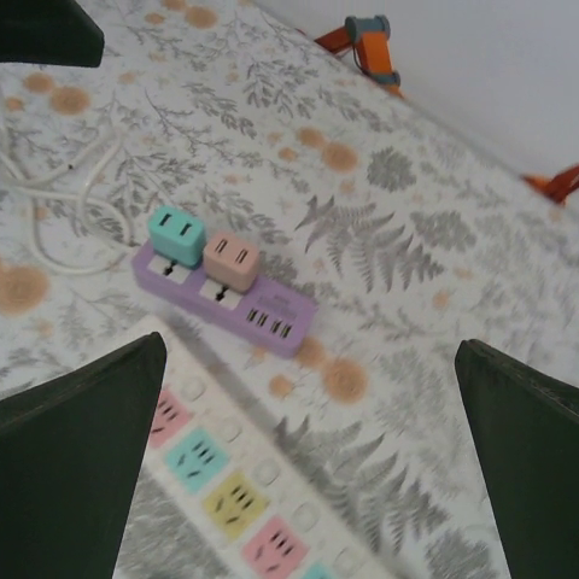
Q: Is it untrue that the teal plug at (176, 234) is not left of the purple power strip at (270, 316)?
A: yes
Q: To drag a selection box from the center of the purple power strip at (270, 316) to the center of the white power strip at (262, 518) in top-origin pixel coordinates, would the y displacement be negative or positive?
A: positive
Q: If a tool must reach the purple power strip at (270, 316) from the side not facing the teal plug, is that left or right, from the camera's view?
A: right
